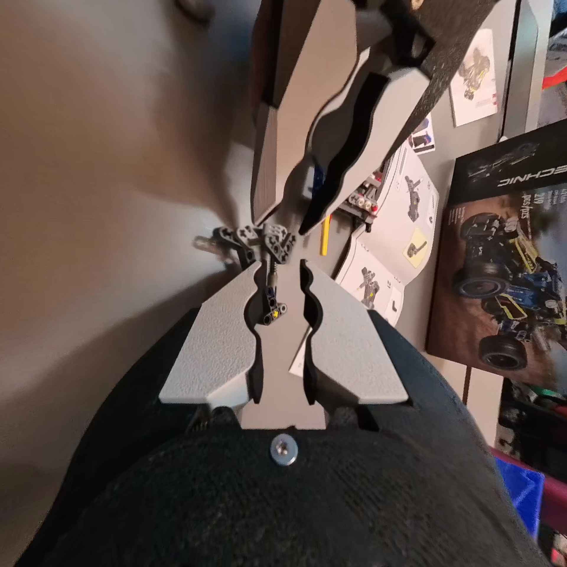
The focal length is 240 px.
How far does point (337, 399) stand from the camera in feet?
0.22

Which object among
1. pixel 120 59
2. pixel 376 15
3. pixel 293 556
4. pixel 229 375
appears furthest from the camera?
pixel 120 59

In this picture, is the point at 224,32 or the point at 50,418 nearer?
the point at 50,418

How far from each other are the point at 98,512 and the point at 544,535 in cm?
202.0

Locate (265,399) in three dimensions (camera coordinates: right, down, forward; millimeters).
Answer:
(-14, 90, 185)

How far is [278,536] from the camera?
39 millimetres

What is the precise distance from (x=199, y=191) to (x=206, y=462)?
14.4cm

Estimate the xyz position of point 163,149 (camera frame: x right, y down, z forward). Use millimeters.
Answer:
(-70, -78, 138)

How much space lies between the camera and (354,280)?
22.0 centimetres

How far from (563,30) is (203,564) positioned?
9.720ft

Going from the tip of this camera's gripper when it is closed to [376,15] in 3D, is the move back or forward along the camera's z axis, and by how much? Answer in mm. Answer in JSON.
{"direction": "back", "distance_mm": 51}

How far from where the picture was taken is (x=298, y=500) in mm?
43

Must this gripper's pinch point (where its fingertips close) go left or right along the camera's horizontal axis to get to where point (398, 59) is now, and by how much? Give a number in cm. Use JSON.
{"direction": "right", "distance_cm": 5.6}

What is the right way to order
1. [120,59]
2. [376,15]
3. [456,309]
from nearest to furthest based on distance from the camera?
[376,15]
[120,59]
[456,309]

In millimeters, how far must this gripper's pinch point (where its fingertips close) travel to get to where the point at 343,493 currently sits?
122

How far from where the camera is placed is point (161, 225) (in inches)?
5.50

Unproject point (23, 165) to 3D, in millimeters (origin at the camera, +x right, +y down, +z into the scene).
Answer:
(-119, -54, 109)

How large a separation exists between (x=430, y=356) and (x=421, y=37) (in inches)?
12.72

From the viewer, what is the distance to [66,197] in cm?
11.7

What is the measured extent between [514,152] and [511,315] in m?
0.18

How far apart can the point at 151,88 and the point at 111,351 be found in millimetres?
148

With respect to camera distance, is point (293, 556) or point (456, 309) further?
point (456, 309)

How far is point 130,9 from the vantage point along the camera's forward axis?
0.12 metres

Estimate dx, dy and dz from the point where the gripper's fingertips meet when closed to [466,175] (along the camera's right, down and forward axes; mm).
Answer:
(224, -118, 139)

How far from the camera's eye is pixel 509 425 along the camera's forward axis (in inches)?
57.31

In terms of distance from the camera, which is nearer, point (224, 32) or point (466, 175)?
point (224, 32)

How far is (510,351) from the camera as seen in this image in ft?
0.77
